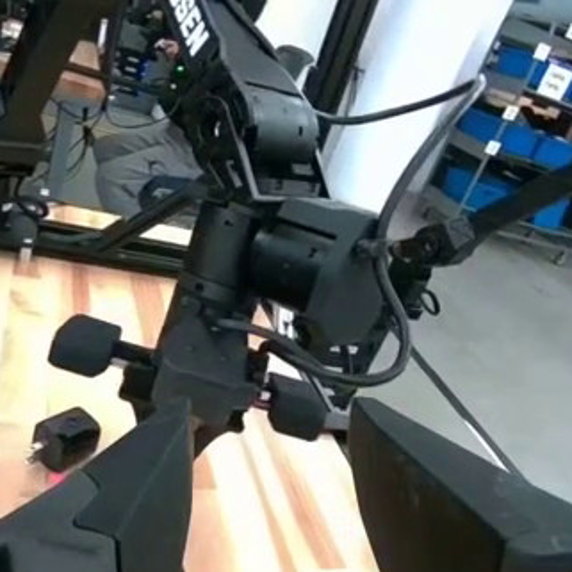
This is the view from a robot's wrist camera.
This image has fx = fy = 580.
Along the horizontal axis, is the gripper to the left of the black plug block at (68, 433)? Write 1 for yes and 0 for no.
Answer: 0
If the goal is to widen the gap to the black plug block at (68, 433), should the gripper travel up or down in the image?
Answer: Up
